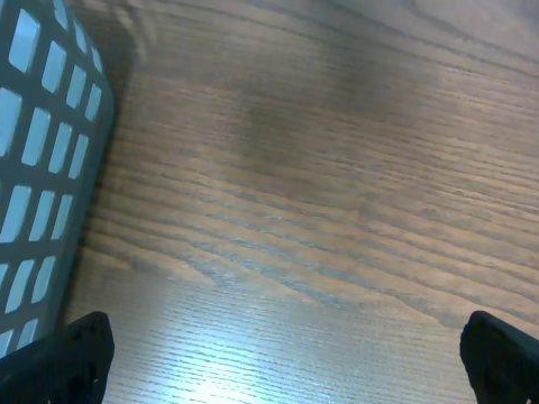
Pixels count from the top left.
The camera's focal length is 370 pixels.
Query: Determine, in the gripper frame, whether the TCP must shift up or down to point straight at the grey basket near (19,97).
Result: up
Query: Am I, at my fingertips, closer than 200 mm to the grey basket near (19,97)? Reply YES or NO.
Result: YES
